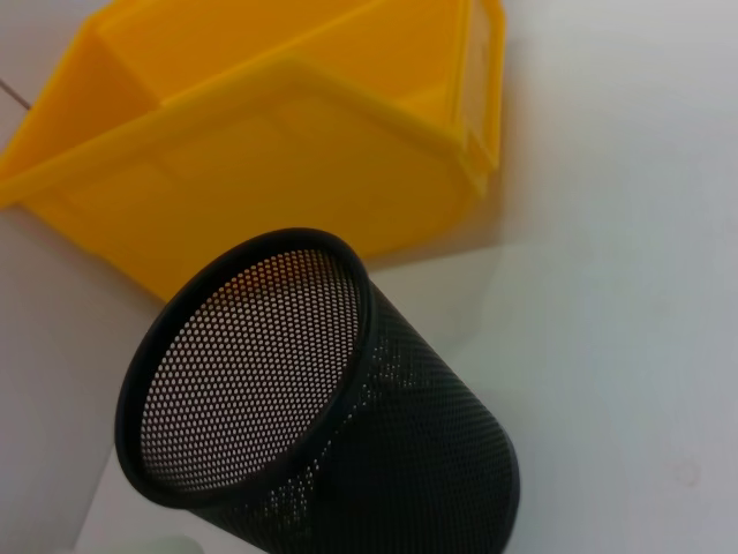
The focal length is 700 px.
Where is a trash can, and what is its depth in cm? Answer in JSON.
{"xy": [288, 412], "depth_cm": 22.2}
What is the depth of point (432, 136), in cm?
25.4
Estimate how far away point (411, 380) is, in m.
0.183
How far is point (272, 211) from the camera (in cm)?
30.6
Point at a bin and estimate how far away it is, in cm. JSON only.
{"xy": [193, 127], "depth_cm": 26.8}
